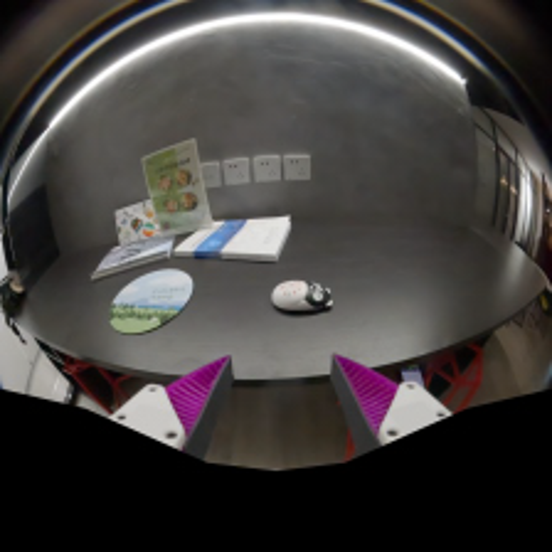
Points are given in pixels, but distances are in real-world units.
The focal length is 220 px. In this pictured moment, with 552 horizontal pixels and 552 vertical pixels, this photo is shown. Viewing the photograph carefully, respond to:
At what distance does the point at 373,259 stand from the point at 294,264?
0.201 meters

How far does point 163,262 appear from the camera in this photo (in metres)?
0.560

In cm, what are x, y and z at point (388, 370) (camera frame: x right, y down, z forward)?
(16.2, 13.8, 26.0)

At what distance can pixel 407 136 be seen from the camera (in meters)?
0.581

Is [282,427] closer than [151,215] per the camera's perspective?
No

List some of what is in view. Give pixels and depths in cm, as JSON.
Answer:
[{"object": "light-coloured mouse", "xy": [299, 296], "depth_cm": 35.4}, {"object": "dark round table", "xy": [370, 267], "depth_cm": 47.2}, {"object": "round green mat", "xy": [151, 301], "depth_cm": 40.2}, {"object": "upright leaflet", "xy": [173, 183], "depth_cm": 60.7}]

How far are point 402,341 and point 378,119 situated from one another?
2.451 feet

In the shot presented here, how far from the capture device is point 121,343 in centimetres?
30.1

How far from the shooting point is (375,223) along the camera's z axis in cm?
72.4

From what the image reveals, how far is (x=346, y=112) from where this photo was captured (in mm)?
556

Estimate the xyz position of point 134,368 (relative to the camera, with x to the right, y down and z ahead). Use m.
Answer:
(-0.224, 0.147, 0.260)

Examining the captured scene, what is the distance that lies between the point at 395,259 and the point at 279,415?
1.022 metres

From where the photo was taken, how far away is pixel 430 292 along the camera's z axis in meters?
0.374

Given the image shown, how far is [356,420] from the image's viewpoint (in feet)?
0.278

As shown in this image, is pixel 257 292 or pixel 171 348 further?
pixel 257 292

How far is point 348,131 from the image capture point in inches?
23.50

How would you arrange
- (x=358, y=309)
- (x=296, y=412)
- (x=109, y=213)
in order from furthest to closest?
(x=296, y=412)
(x=109, y=213)
(x=358, y=309)

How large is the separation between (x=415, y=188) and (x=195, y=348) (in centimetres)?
92.6
